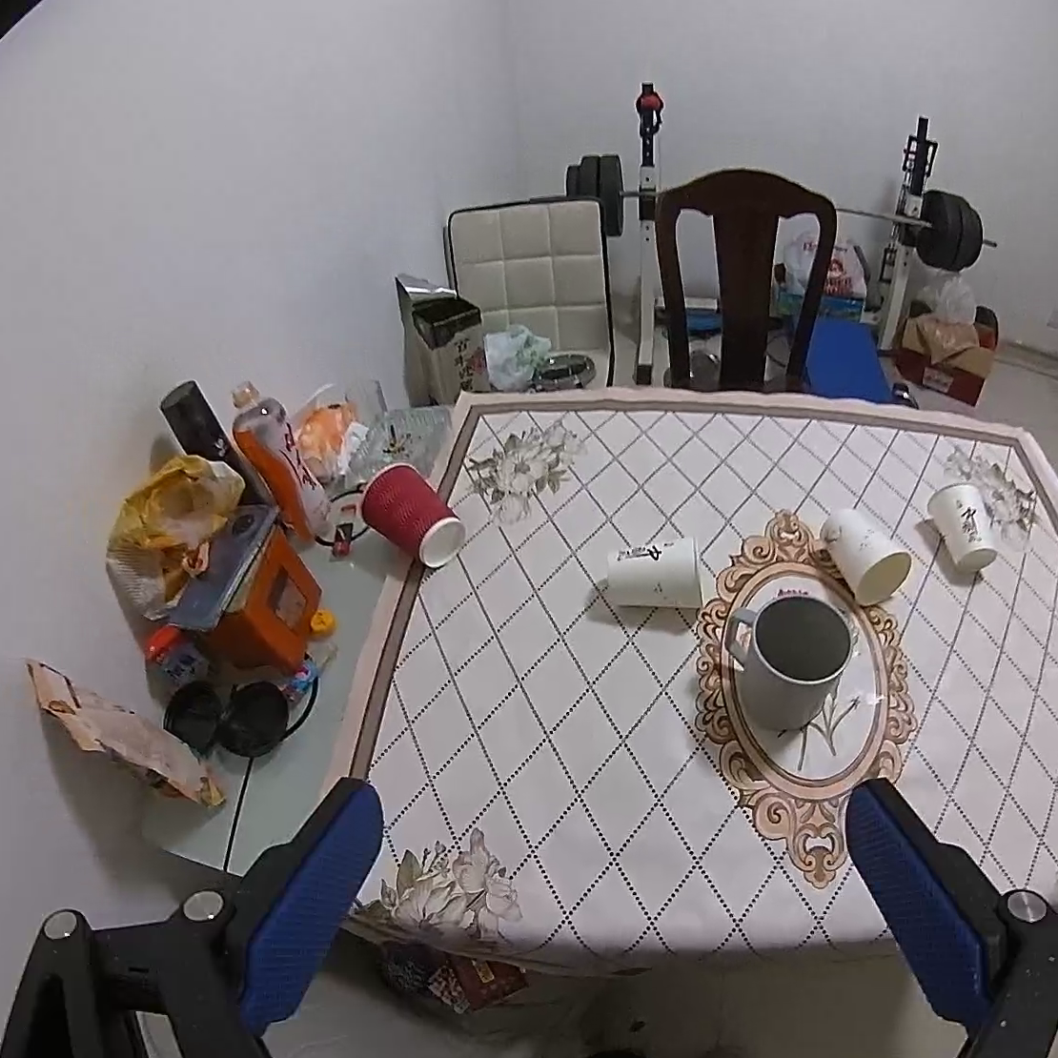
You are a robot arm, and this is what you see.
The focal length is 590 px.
What's the red paper cup at (402, 506)'s width, in m? -> Just about 0.072 metres.
Which lies at a shorter distance from the camera: the red paper cup at (402, 506) or the grey mug? -> the grey mug
